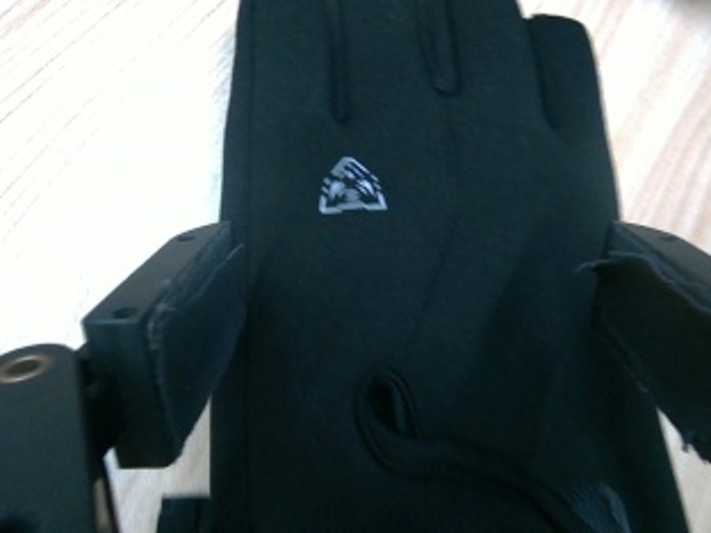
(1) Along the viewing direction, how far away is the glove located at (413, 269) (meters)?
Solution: 0.123 m.
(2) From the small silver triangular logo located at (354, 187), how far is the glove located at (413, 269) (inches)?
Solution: approx 1.1 in
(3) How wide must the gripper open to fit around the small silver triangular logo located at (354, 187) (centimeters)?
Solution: The small silver triangular logo located at (354, 187): about 1.5 cm.
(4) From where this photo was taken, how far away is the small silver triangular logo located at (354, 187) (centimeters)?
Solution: The small silver triangular logo located at (354, 187) sits about 13.2 cm away.
